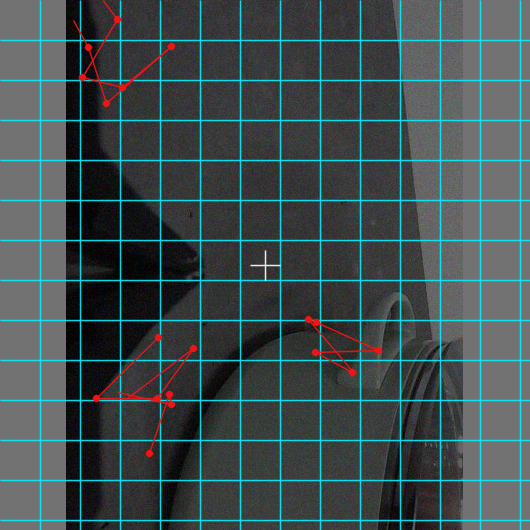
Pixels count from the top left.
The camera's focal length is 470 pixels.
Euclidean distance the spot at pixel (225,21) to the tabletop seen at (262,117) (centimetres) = 7
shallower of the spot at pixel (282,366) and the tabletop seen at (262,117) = spot at pixel (282,366)
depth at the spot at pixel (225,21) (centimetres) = 36
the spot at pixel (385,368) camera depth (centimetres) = 25
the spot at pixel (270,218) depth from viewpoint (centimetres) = 39
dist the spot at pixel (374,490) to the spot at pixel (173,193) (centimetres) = 20
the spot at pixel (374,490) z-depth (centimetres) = 20
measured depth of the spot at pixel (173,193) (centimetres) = 30
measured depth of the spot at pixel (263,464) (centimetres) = 24
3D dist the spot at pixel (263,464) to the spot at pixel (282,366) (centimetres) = 6
